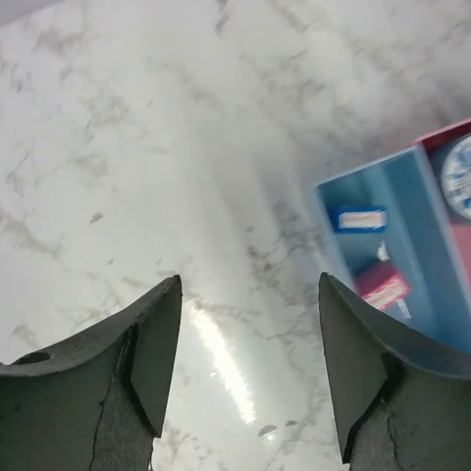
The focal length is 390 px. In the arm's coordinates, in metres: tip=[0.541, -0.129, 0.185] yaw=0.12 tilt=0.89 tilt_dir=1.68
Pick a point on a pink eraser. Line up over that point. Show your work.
Pink eraser: at (382, 285)
Where the gripper would land: (251, 261)
Error right in the picture ≈ 0.093 m
Error up in the picture ≈ -0.015 m
Picture right, in the arm's axes = (cos(yaw), sin(yaw)) = (cos(0.12), sin(0.12)) = (0.993, 0.120)
Picture up, in the arm's axes = (-sin(yaw), cos(yaw)) = (-0.120, 0.993)
Move = error right × picture right + error up × picture up = 0.093 × (0.993, 0.120) + (-0.015) × (-0.120, 0.993) = (0.094, -0.004) m
Target = tip + move = (0.541, -0.129) + (0.094, -0.004) = (0.635, -0.133) m
Distance to move = √(0.094² + (-0.004)²) = 0.094 m
Lined up already (within 0.02 m)? 0.094 ≥ 0.02, so no
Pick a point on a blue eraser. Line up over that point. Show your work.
Blue eraser: at (349, 220)
Where the gripper would land: (251, 261)
Error right in the picture ≈ 0.069 m
Error up in the picture ≈ 0.031 m
Picture right, in the arm's axes = (cos(yaw), sin(yaw)) = (cos(0.12), sin(0.12)) = (0.993, 0.120)
Picture up, in the arm's axes = (-sin(yaw), cos(yaw)) = (-0.120, 0.993)
Move = error right × picture right + error up × picture up = 0.069 × (0.993, 0.120) + 0.031 × (-0.120, 0.993) = (0.065, 0.039) m
Target = tip + move = (0.541, -0.129) + (0.065, 0.039) = (0.606, -0.090) m
Distance to move = √(0.065² + 0.039²) = 0.076 m
Lined up already (within 0.02 m)? 0.076 ≥ 0.02, so no
